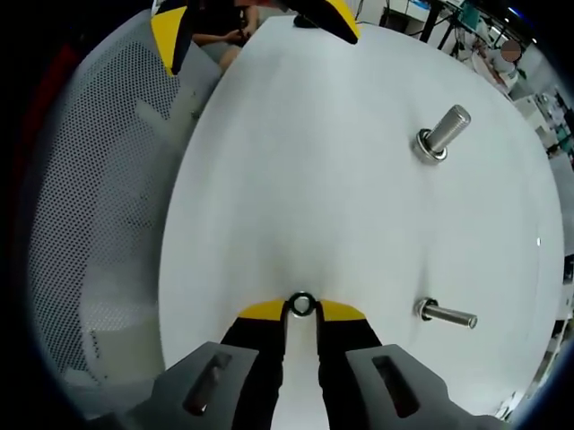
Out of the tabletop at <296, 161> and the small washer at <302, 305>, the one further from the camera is the tabletop.
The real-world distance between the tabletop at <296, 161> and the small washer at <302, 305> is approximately 11 centimeters.
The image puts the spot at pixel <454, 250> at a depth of 12 centimeters.
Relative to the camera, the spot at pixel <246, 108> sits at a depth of 16 centimeters.
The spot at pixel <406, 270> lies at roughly 12 centimeters from the camera.
